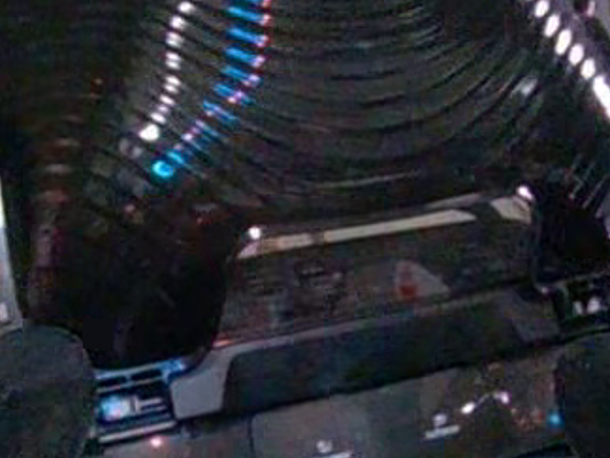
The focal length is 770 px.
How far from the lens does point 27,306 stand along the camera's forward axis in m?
0.450

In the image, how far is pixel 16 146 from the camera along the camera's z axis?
0.460 meters

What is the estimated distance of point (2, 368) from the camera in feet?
0.259

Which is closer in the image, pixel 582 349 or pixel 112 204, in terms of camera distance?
pixel 582 349

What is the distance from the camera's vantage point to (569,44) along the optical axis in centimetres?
54.9

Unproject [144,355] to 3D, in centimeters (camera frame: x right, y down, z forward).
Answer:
(-10.2, 8.0, 47.6)

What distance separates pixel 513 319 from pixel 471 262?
0.050 meters

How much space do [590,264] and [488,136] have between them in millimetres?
132

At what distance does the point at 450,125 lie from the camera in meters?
0.510

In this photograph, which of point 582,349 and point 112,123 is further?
point 112,123

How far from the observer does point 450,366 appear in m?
0.547

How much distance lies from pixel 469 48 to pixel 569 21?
0.089 m

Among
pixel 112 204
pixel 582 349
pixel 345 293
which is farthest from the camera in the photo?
pixel 345 293

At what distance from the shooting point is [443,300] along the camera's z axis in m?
0.551

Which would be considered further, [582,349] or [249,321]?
[249,321]

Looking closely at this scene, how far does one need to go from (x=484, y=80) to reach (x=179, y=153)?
0.687 feet

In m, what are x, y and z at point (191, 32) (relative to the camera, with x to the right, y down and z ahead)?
(-0.069, -0.118, 0.473)

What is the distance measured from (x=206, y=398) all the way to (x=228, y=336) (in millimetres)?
43

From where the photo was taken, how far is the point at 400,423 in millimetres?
535

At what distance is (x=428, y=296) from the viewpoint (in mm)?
555

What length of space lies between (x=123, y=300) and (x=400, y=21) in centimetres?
25.1

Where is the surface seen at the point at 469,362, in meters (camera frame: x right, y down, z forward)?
(0.118, 0.097, 0.550)

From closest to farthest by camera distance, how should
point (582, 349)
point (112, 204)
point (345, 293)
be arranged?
point (582, 349) < point (112, 204) < point (345, 293)
